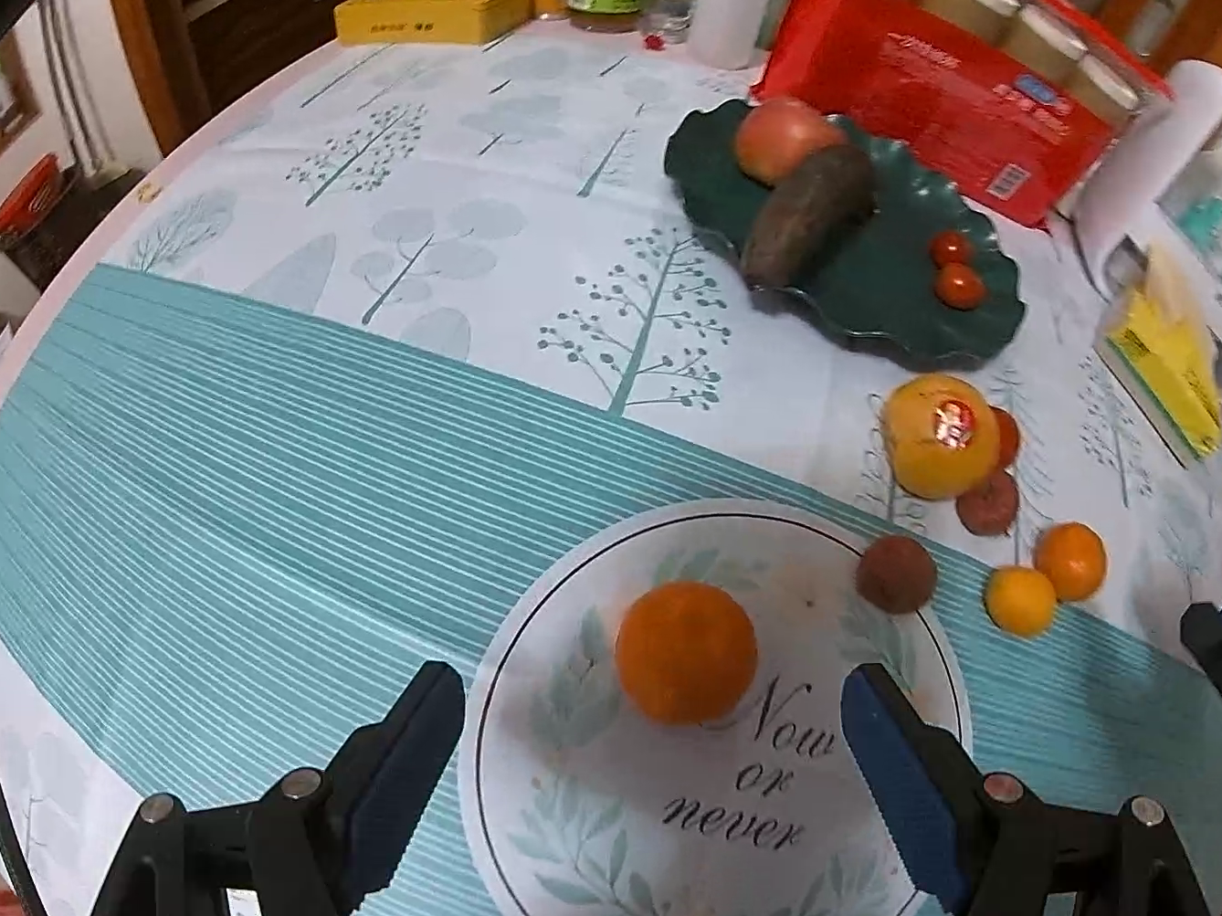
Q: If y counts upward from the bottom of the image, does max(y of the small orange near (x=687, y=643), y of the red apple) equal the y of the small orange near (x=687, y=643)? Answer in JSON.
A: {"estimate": "no"}
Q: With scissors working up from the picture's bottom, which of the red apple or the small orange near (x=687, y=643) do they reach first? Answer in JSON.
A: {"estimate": "the small orange"}
